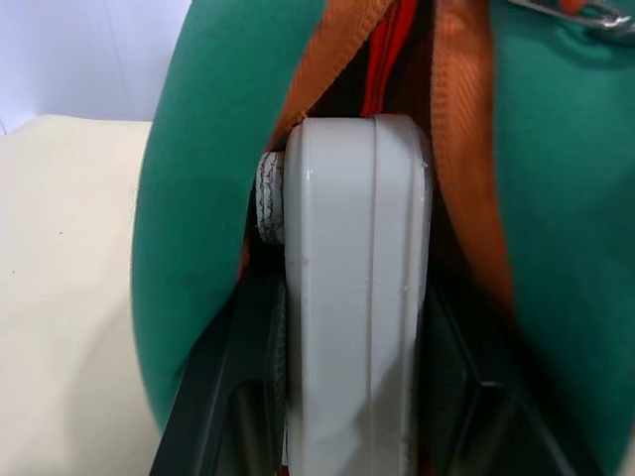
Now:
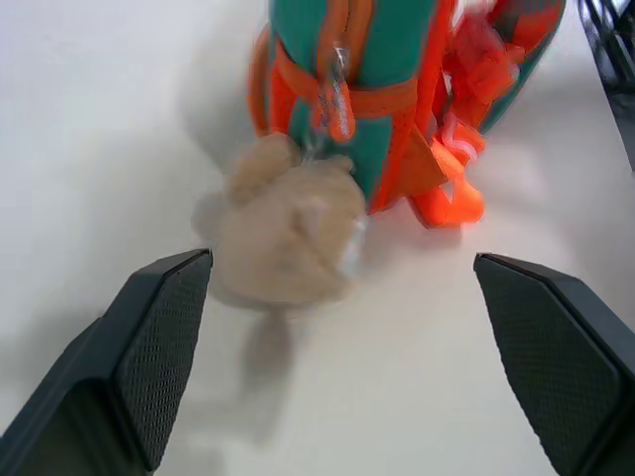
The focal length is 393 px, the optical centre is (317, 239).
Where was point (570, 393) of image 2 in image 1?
on the gripper
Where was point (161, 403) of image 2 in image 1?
on the gripper
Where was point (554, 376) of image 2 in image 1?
on the gripper
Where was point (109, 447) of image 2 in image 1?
on the gripper
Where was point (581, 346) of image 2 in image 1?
on the gripper
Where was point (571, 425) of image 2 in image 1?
on the gripper
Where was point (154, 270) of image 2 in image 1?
on the gripper
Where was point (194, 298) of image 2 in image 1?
on the gripper
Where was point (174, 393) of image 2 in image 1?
on the gripper
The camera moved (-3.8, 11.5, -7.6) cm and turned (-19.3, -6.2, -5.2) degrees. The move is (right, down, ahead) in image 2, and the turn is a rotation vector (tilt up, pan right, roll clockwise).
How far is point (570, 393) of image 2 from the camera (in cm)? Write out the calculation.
In image 1: it moves with the camera, so can't triangulate
Depth by eye ≈ 6.8 cm
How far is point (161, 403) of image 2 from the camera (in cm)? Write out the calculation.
In image 1: it moves with the camera, so can't triangulate
Depth by eye ≈ 7.2 cm
